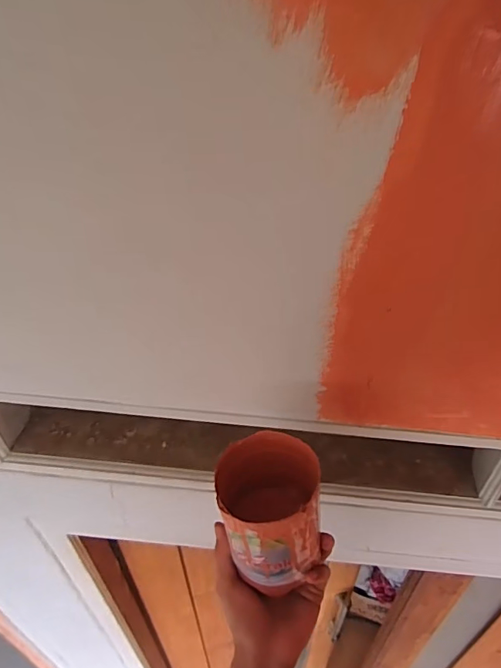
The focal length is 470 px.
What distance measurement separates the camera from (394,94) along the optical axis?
0.303 m

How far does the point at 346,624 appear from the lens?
2169mm

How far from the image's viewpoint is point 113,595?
92.5 centimetres

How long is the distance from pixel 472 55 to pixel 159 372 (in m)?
0.476

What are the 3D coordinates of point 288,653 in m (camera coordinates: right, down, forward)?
(0.034, 0.290, 0.388)

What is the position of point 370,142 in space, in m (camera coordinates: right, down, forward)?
(0.080, -0.122, 0.323)

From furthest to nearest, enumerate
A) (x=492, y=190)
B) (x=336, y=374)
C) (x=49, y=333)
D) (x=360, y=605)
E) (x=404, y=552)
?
1. (x=360, y=605)
2. (x=404, y=552)
3. (x=49, y=333)
4. (x=336, y=374)
5. (x=492, y=190)

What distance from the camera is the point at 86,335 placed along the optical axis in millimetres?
597

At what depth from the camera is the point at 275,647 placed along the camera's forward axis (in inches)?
15.27

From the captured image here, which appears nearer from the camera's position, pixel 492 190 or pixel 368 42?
pixel 368 42

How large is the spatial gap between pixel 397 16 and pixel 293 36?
0.192ft

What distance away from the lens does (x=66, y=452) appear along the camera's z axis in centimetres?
63.4

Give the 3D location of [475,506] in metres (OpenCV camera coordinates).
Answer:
(0.285, 0.218, 0.549)

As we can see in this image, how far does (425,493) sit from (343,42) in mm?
484

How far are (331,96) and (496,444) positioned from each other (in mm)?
382

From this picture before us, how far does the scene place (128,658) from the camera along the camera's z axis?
1112 mm

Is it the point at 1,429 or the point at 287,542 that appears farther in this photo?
the point at 1,429

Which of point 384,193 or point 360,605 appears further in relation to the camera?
point 360,605

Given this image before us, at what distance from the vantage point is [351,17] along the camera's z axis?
0.284 meters

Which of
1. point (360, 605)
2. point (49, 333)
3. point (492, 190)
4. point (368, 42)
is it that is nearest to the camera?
point (368, 42)

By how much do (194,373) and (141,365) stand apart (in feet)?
0.232

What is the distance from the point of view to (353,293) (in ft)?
1.283

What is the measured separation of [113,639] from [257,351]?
2.794ft
